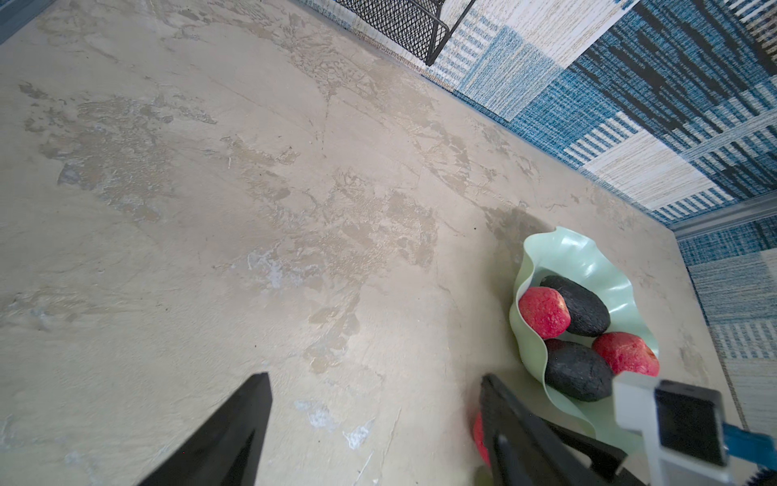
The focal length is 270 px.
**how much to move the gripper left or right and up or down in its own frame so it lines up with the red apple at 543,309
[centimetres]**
right 19.3 cm and down 11.7 cm

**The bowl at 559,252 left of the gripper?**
no

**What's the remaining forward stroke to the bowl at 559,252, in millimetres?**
245 mm

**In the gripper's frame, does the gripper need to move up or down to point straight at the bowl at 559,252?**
down

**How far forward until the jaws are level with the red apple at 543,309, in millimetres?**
172 mm

